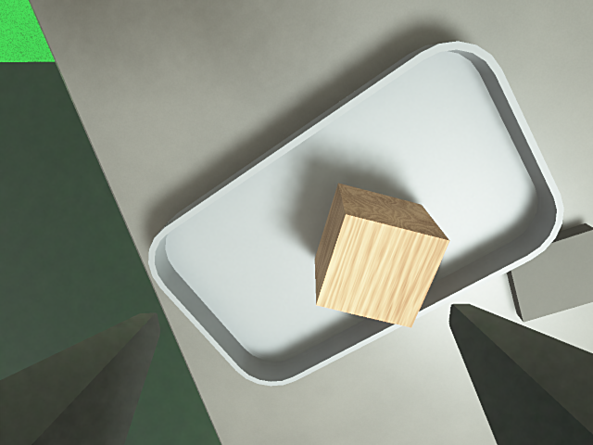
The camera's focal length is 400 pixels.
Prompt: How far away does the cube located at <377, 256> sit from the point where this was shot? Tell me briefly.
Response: Looks like 195 mm.

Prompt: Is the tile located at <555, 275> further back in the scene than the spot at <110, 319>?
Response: No.

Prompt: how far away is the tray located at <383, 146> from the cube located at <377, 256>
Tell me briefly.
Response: Around 67 mm, point to point.

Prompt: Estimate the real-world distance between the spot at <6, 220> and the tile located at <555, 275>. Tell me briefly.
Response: roughly 557 mm

